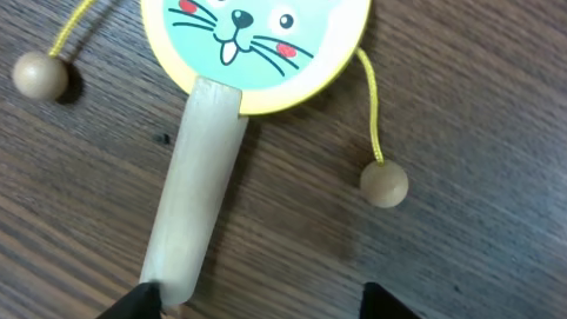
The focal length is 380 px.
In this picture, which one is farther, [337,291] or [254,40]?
[337,291]

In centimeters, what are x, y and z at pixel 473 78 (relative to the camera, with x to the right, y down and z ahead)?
(4.7, -2.0, 9.7)

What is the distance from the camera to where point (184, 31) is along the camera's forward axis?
84 mm

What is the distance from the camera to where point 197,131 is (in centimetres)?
8.5

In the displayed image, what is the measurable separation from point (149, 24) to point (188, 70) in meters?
0.013

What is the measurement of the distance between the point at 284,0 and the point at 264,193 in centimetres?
4.8

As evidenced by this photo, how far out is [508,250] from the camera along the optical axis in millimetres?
107

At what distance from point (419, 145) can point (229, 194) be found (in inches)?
2.03

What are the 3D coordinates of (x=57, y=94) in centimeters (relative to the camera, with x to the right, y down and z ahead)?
(-5.8, -1.6, 9.4)

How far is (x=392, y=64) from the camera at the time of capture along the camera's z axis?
96 mm

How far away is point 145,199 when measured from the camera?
0.341 feet

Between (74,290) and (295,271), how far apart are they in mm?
67

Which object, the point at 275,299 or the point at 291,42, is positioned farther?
the point at 275,299

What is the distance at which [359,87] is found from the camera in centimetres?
9.7

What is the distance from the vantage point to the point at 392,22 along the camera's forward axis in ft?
0.308

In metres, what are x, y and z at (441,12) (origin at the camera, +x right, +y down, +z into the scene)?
(0.038, -0.035, 0.093)

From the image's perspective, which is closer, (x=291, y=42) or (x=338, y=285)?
(x=291, y=42)

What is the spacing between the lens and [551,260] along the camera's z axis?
0.108 meters

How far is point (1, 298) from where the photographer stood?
11.1 cm

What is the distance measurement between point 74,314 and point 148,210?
0.143 feet

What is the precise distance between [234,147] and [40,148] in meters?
0.057
